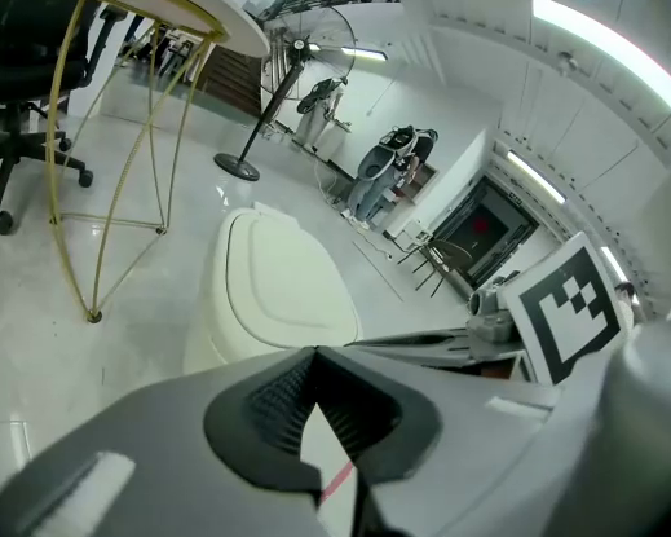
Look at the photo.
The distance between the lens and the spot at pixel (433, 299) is 2.444 m.
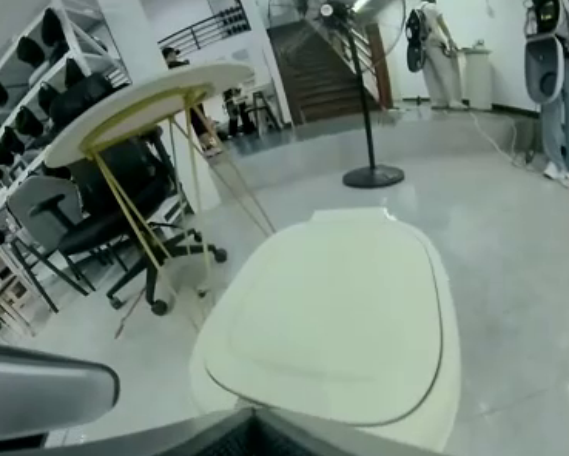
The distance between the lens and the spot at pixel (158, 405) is 0.482 m.
